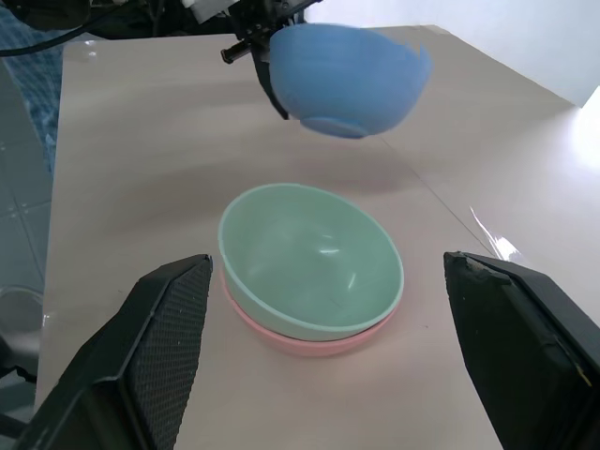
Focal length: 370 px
[request] Work out which of point (356, 210) and the pink bowl at (311, 349) is closer to the camera.
[reply] The pink bowl at (311, 349)
[request] I'd like the distance from the camera to point (343, 84).
[reply] 25.9 centimeters
[request] How far is the pink bowl at (311, 349) from point (341, 47)?
[reply] 19.9 centimeters
[request] I'm trying to tell which is farther from the camera, point (341, 47) or point (264, 308).
[reply] Point (341, 47)
[request] If I'm looking through this camera, how far away is point (43, 128)?
[reply] 93.1 centimeters
[request] How much more remote from the camera is point (59, 219) than point (574, 328)?
[reply] 28.4 centimeters
